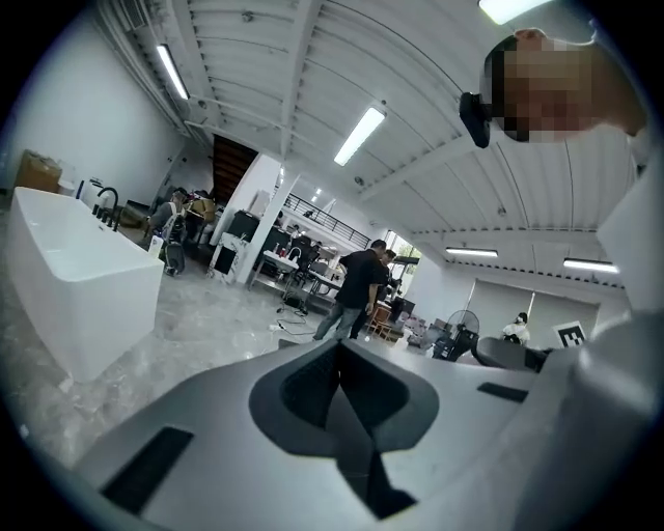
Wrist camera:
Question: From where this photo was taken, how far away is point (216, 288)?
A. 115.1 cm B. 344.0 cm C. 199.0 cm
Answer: C. 199.0 cm

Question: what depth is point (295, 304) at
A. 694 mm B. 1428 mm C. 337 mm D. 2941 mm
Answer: D. 2941 mm

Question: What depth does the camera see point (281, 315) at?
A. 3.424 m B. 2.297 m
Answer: B. 2.297 m

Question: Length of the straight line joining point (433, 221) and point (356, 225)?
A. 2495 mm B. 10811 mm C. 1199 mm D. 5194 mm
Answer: A. 2495 mm

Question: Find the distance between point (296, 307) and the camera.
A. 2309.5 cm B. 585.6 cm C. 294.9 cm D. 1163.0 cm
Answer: C. 294.9 cm

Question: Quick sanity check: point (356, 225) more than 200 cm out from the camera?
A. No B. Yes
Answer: B. Yes

